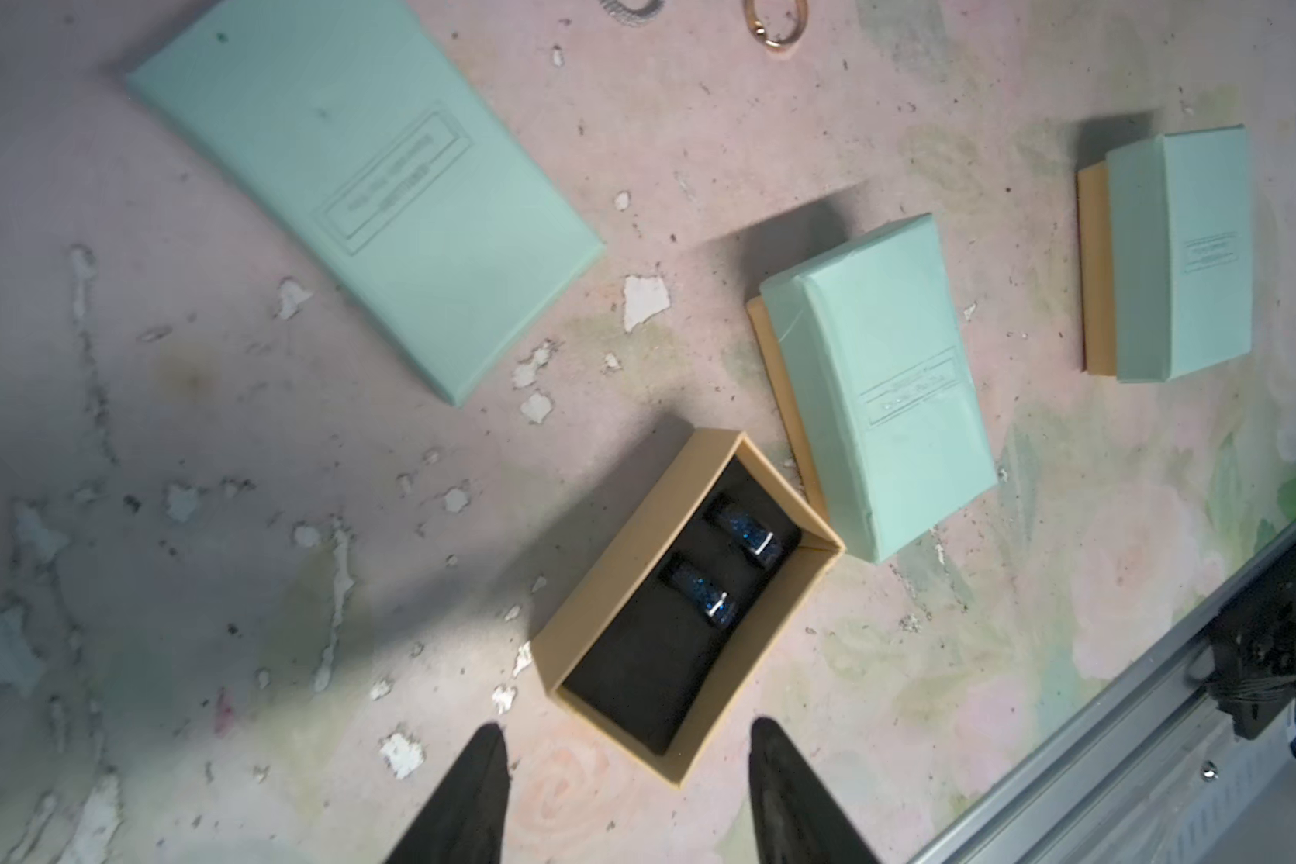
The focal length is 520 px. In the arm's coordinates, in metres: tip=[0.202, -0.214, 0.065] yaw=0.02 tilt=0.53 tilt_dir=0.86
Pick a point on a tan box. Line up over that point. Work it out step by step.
Tan box: at (636, 551)
Spot straight below the gripper: (575, 642)
Offset right in the picture ~ 0.016 m
Offset up in the picture ~ 0.019 m
Picture right, in the arm's axes = (cos(yaw), sin(yaw)) = (cos(0.02), sin(0.02)) = (1.000, 0.020)
Picture up, in the arm's axes = (-sin(yaw), cos(yaw)) = (-0.020, 1.000)
Move = offset right * picture right + offset up * picture up = 0.016 * (1.000, 0.020) + 0.019 * (-0.020, 1.000) = (0.016, 0.019) m
Target = tip + move = (0.202, -0.214) + (0.016, 0.019) = (0.218, -0.195) m
Length of the move = sqrt(0.016**2 + 0.019**2) = 0.025 m
Already lined up (within 0.02 m)? 0.025 >= 0.02, so no
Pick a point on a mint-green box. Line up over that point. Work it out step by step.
Mint-green box: at (863, 316)
Spot straight below the gripper: (575, 642)
Offset right in the picture ~ 0.075 m
Offset up in the picture ~ 0.076 m
Picture right, in the arm's axes = (cos(yaw), sin(yaw)) = (cos(0.02), sin(0.02)) = (1.000, 0.020)
Picture up, in the arm's axes = (-sin(yaw), cos(yaw)) = (-0.020, 1.000)
Move = offset right * picture right + offset up * picture up = 0.075 * (1.000, 0.020) + 0.076 * (-0.020, 1.000) = (0.073, 0.077) m
Target = tip + move = (0.202, -0.214) + (0.073, 0.077) = (0.275, -0.137) m
Length of the move = sqrt(0.073**2 + 0.077**2) = 0.106 m
Already lined up (within 0.02 m)? 0.106 >= 0.02, so no
